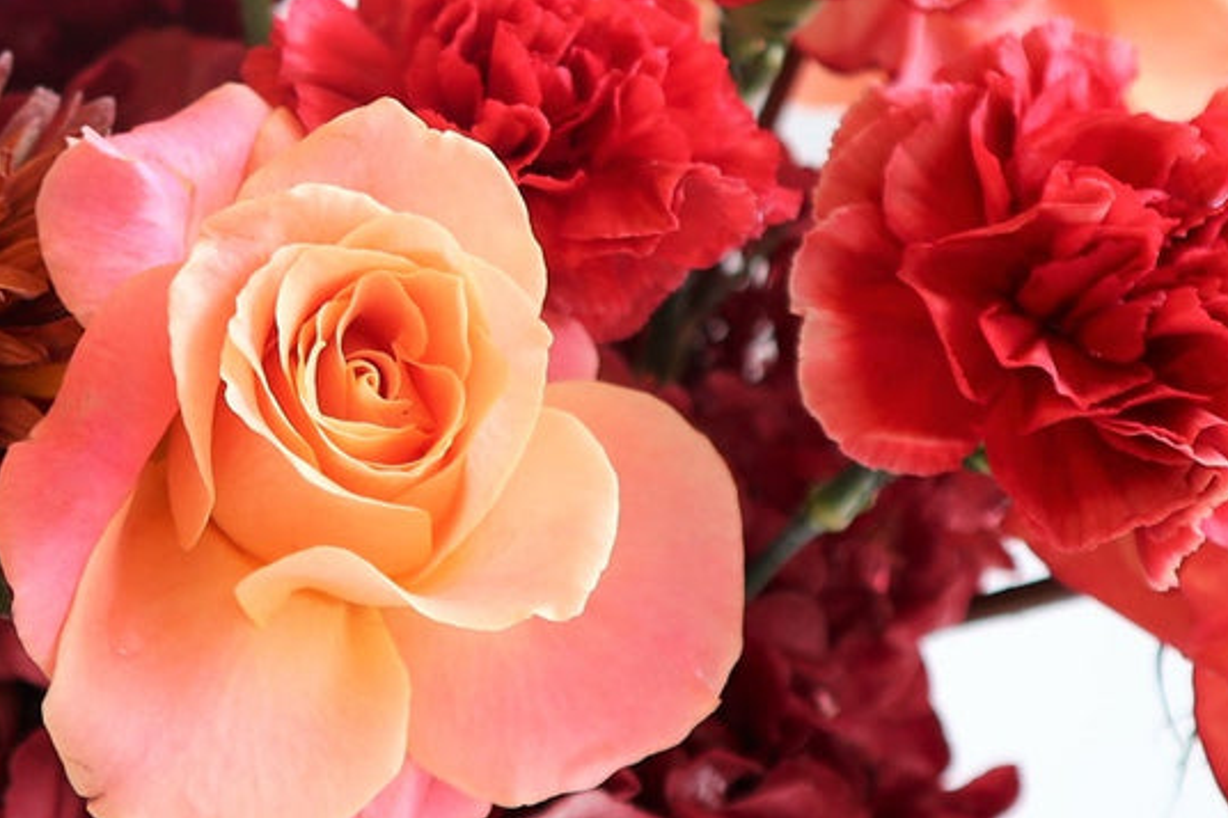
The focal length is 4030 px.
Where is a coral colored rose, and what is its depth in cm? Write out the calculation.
Pixel: (344, 502)
Opposite edges: (172, 115), (477, 814)
Span in the image = √((477 − 172)² + (814 − 115)²) = 763 px
Actual span ≈ 9.0 cm
Depth = focal length × actual span ÷ span in the image = 4030 × 9.0 ÷ 763 = 47.5 cm
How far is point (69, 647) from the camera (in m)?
0.471
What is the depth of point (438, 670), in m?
0.482
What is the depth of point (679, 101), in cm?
49.4
